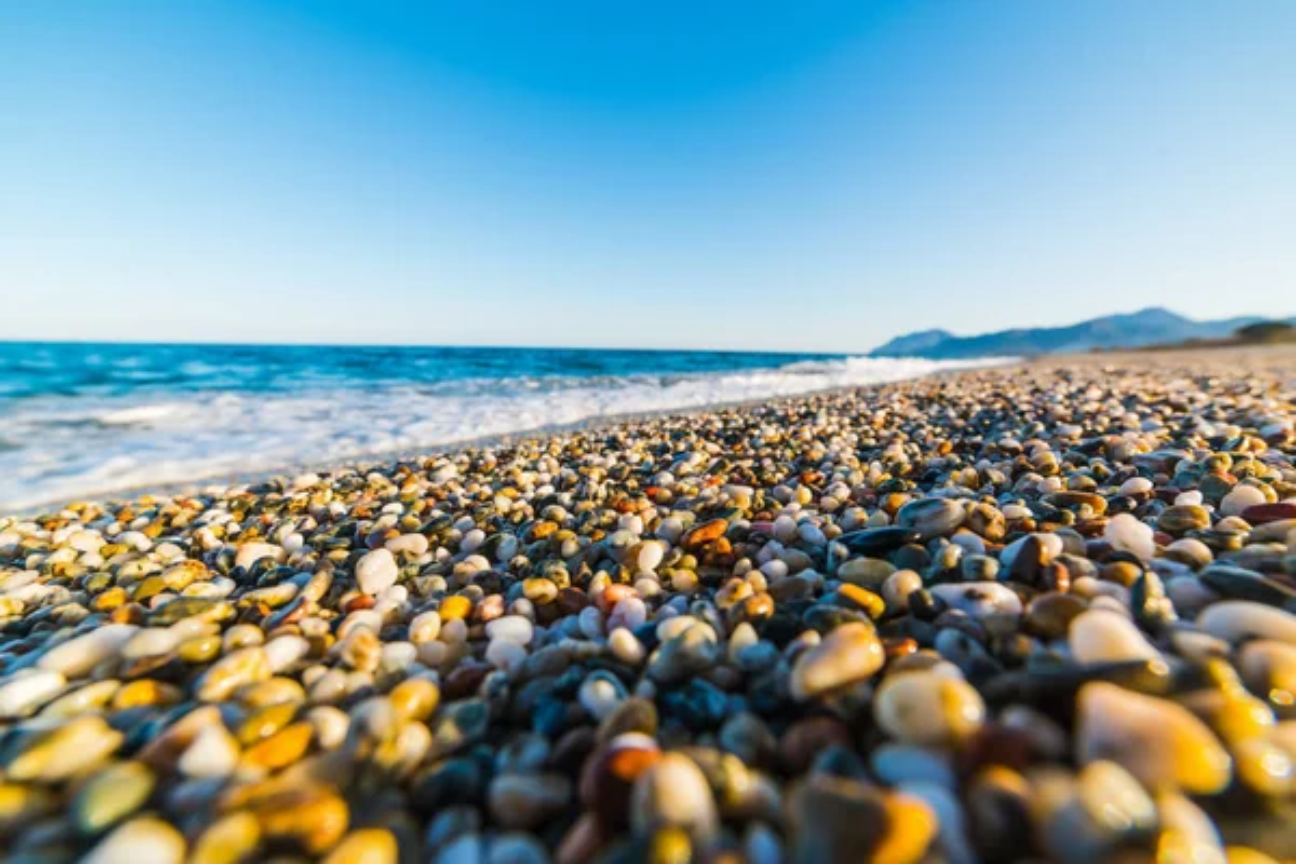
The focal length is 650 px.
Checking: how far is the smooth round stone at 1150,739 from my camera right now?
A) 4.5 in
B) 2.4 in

A

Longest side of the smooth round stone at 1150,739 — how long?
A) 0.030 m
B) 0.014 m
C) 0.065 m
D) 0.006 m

A

